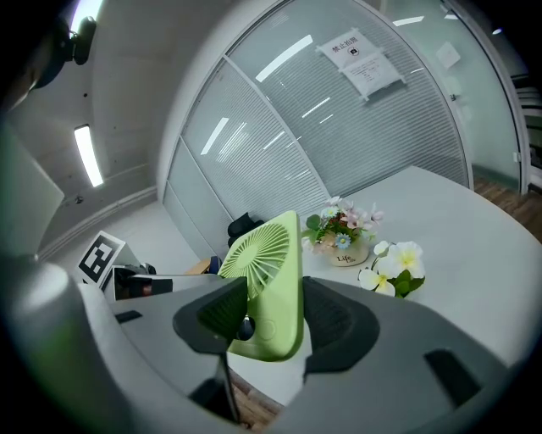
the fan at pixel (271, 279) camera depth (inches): 4
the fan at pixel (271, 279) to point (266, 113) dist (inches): 44
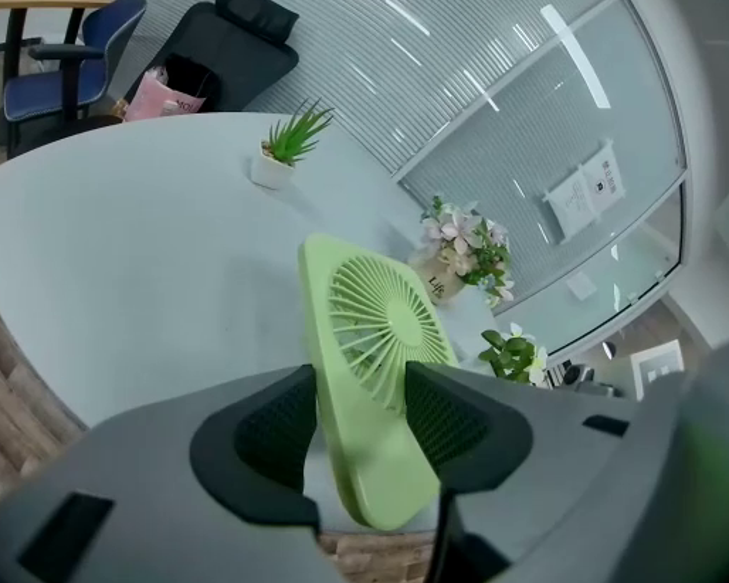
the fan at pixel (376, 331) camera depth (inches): 4
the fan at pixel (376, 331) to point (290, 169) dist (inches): 9
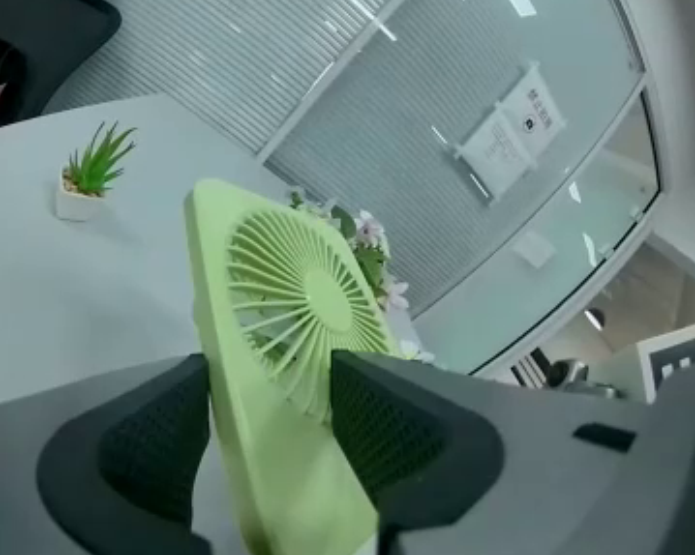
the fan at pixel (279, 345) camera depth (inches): 4
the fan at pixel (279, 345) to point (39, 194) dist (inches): 13
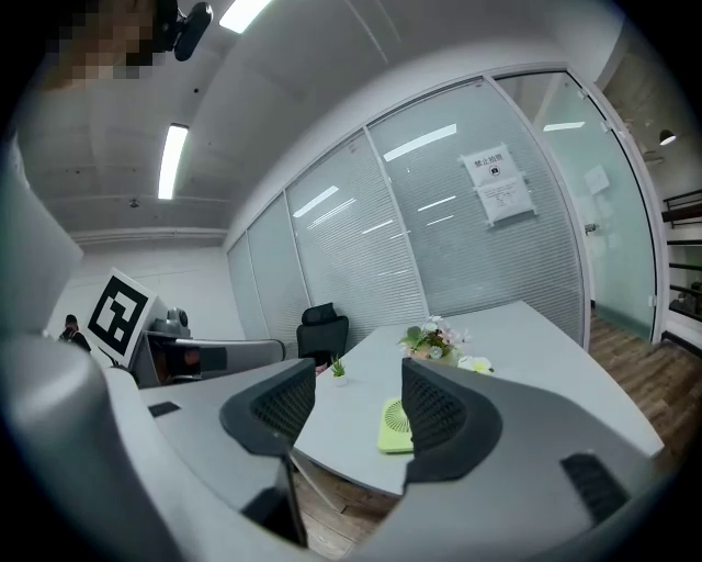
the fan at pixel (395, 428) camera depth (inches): 11
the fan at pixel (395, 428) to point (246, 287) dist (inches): 117
